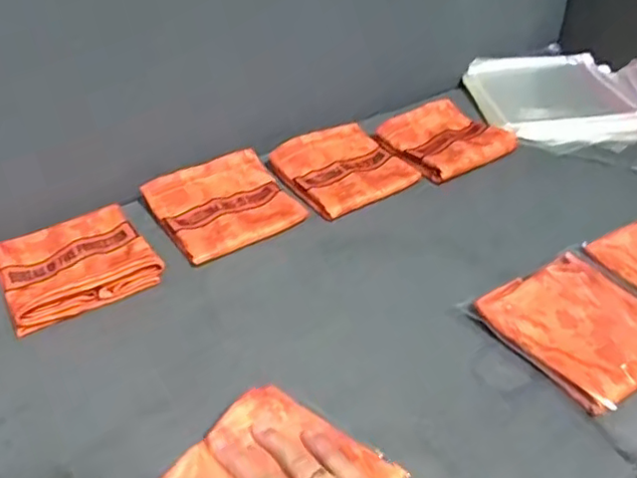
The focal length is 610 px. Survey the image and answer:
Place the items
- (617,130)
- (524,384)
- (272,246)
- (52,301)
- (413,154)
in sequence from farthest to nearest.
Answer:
(617,130) → (413,154) → (272,246) → (52,301) → (524,384)

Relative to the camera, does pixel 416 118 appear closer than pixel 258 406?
No

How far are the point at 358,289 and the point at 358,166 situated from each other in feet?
0.630

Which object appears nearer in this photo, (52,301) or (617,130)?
(52,301)

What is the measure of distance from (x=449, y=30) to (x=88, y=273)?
79.3 cm

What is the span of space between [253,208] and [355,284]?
0.139 m

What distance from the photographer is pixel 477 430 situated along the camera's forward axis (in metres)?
0.426

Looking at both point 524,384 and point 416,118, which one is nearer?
point 524,384

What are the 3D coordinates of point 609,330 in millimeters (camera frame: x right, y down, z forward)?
(227, 72, 478)

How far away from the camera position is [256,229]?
587mm

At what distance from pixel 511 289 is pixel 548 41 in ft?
1.857

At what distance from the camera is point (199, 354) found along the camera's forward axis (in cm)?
48.4

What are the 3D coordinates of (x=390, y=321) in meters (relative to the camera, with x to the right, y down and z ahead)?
(0.059, 0.068, 0.504)

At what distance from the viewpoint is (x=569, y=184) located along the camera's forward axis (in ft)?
2.282

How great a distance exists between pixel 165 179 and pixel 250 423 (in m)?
0.299

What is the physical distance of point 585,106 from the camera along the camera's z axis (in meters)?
0.832

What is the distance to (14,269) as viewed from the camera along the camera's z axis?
21.24 inches

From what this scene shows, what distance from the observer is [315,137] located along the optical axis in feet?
2.274

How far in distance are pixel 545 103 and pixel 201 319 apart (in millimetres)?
617

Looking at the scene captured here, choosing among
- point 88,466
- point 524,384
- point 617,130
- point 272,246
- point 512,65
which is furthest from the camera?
point 512,65

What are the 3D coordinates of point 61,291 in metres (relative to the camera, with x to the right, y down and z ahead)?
(-0.210, 0.043, 0.502)

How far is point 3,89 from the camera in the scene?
777 millimetres

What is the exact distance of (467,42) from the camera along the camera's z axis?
3.461 ft
